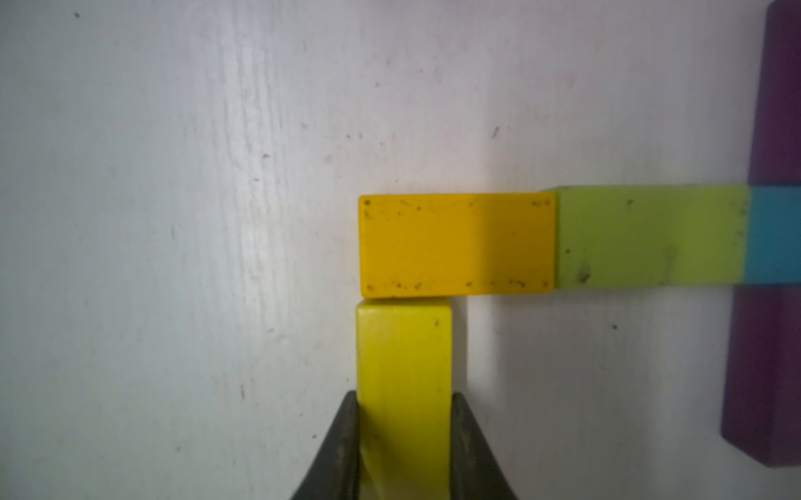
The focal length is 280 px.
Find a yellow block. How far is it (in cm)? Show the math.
Location: (404, 336)
Edge pixels: (358, 399), (450, 399)
Size in pixels = 450 - 358 = 92 px
Physical size: about 2.7 cm
Depth = focal length * physical size / size in pixels = 280 * 2.7 / 92 = 8.2 cm
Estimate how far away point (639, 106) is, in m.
0.099
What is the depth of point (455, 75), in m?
0.094
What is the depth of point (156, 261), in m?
0.093
